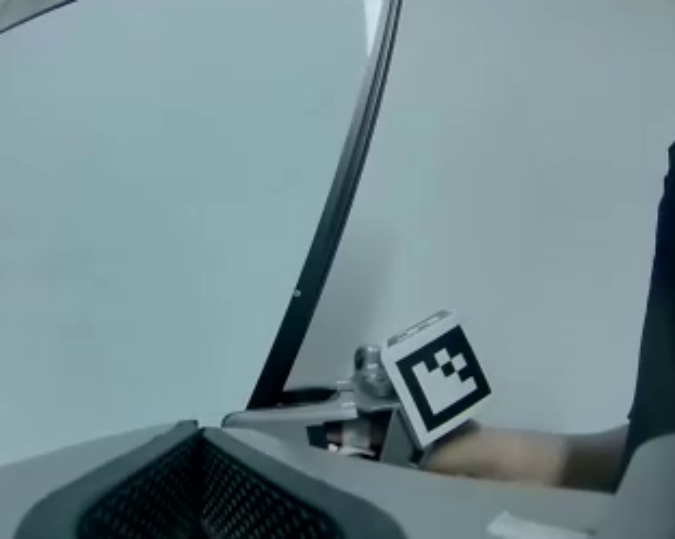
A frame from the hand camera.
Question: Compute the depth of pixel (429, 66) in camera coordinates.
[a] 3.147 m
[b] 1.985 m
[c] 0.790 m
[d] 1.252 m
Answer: [c] 0.790 m

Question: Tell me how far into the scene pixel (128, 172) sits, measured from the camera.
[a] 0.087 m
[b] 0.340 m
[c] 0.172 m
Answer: [b] 0.340 m

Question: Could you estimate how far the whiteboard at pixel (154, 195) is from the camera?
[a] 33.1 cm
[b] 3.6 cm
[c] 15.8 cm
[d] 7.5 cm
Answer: [a] 33.1 cm

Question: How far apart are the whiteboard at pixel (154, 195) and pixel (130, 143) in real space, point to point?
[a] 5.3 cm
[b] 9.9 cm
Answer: [b] 9.9 cm

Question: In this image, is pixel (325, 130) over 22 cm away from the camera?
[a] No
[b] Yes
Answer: [b] Yes

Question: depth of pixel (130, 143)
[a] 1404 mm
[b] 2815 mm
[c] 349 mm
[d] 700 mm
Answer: [c] 349 mm

